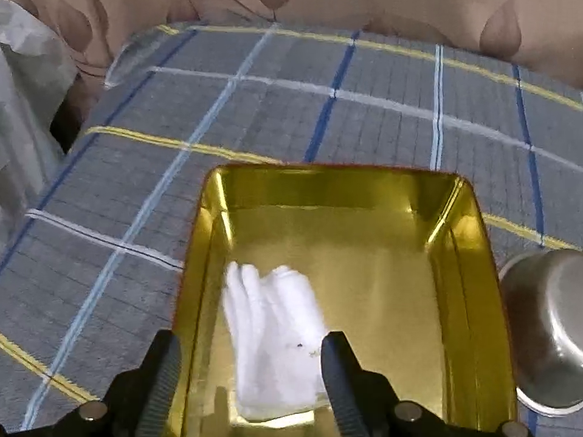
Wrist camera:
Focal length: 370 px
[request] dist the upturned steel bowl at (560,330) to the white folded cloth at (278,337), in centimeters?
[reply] Straight line: 17.4 centimeters.
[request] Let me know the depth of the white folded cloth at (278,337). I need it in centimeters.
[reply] Close to 18.7 centimeters.
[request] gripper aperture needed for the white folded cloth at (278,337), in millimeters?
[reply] The white folded cloth at (278,337): about 51 millimeters.
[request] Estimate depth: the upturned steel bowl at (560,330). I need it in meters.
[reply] Close to 0.161 meters.
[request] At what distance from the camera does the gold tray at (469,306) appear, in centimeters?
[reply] Depth: 20.2 centimeters.
